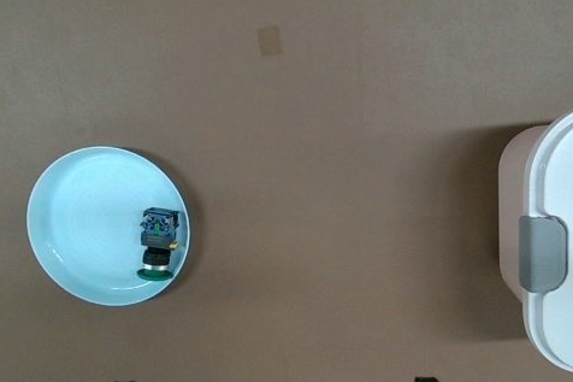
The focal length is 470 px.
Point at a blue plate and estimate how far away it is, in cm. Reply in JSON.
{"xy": [89, 200], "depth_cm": 53.3}
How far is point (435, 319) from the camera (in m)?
0.56
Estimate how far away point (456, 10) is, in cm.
49.0
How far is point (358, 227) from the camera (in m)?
0.54
